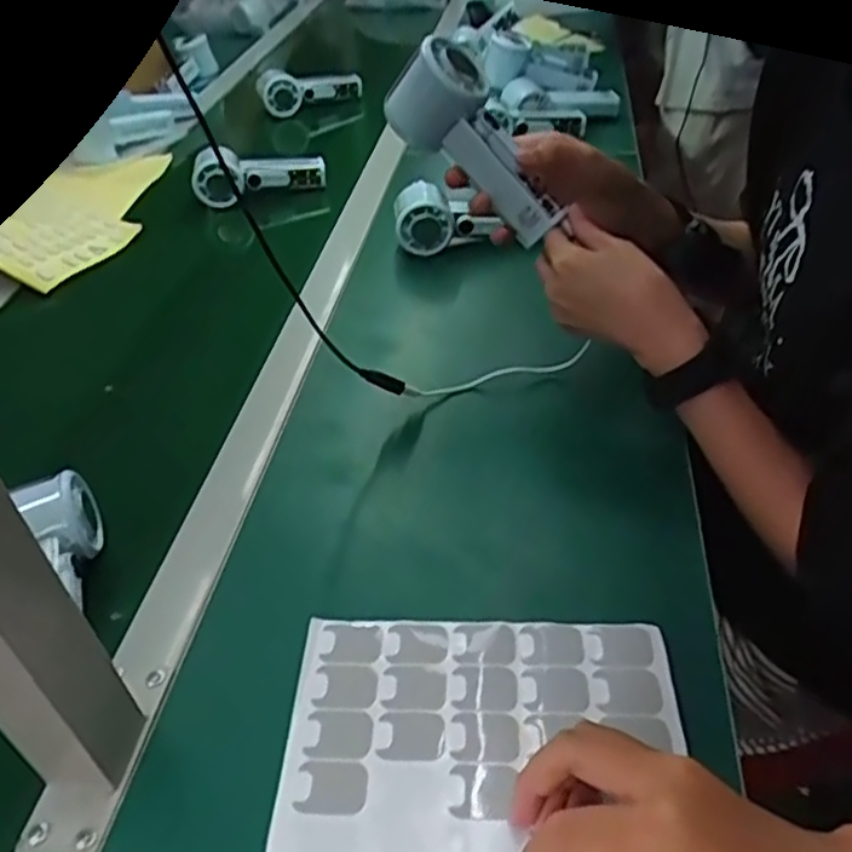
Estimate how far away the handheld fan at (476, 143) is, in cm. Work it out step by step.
Edges: (407, 67), (564, 224)
Actual span ≈ 16.1 cm
Span in pixels = sqrt((564 - 407)^2 + (224 - 67)^2) = 222 px
Focal length ≈ 760 px
Depth = focal length * actual span / span in pixels = 760 * 16.1 / 222 = 55.1 cm
